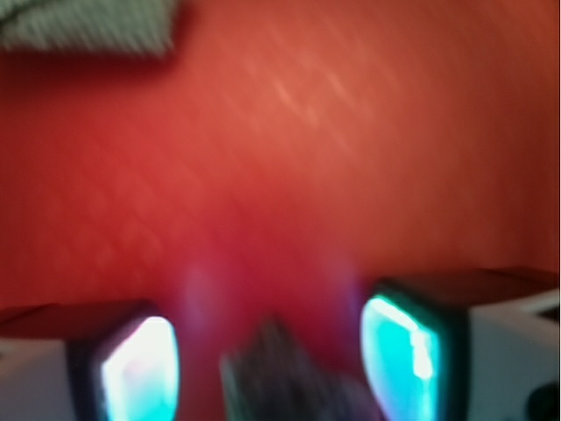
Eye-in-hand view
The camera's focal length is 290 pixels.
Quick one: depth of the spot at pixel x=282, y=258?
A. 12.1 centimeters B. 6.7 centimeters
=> B.
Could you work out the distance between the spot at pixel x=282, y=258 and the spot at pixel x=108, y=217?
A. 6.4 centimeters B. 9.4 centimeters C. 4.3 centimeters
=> C.
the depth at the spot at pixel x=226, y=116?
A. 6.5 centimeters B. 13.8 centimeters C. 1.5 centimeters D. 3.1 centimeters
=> A.
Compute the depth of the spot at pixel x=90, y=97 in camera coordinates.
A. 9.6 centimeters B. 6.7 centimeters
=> B.
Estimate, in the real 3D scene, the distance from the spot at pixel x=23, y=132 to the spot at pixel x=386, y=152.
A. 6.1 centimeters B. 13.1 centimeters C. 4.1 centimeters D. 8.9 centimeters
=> D.
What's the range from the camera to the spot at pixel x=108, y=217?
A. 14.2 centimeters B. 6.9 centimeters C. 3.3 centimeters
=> B.
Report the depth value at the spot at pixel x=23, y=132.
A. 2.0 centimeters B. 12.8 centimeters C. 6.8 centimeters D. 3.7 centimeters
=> C.
